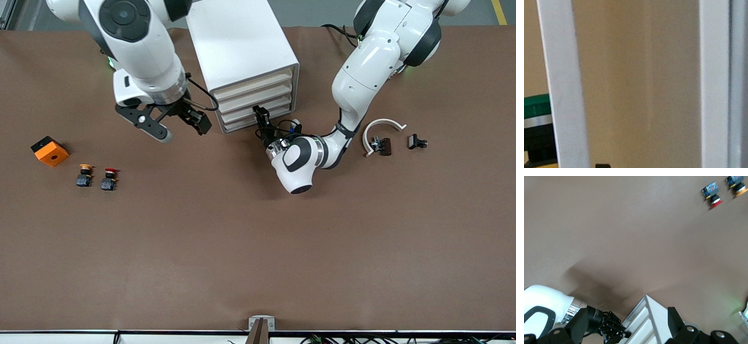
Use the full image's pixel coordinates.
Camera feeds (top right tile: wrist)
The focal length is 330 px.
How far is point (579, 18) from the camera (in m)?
0.386
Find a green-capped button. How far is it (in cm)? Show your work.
Pixel: (531, 106)
Endpoints: (525, 97), (529, 117)
Size in pixels = √((529 − 525)² + (117 − 97)²) = 20 px
Real size ≈ 1.2 cm
Distance from the camera = focal length × real size / size in pixels = 330 × 1.2 / 20 = 19.8 cm
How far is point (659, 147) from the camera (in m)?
0.255
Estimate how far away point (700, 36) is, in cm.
14.2
